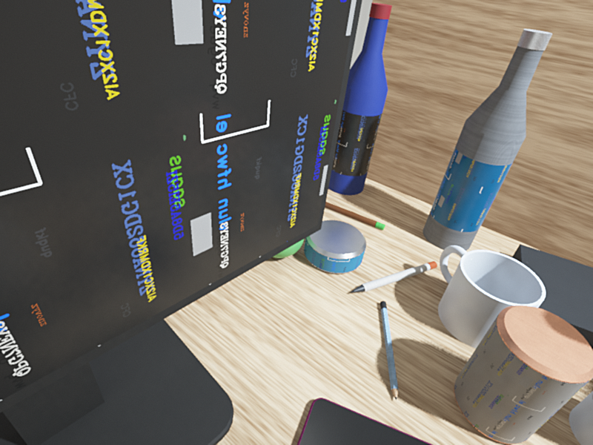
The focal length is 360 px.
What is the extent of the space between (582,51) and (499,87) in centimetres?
30.9

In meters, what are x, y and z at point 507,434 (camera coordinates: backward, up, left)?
(-0.313, -0.187, -0.186)

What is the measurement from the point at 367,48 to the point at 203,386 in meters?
0.503

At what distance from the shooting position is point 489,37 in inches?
26.57

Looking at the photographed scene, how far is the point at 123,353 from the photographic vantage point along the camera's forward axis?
348 mm

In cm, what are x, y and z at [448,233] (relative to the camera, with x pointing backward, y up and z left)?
(-53.7, -1.7, -23.0)

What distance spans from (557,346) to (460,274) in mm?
126

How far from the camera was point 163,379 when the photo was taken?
0.331 meters

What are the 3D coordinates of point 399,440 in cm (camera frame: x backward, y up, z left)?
(-31.0, -19.0, -9.0)

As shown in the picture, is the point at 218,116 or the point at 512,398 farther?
the point at 512,398

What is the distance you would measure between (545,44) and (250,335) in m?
0.467

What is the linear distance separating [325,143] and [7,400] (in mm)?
309

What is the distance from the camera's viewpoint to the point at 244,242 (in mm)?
329

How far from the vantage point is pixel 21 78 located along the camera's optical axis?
156 millimetres

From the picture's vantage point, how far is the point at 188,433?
296 millimetres

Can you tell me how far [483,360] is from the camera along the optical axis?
31.2 centimetres

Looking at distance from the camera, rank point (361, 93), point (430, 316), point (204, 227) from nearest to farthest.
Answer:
1. point (204, 227)
2. point (430, 316)
3. point (361, 93)

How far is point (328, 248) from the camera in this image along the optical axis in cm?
47.2

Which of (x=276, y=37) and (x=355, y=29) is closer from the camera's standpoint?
(x=276, y=37)

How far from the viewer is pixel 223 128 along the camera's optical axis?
0.249 metres

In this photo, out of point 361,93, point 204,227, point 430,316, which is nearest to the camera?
point 204,227

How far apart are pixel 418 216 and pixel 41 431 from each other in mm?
565

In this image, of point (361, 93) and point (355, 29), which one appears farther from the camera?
point (361, 93)
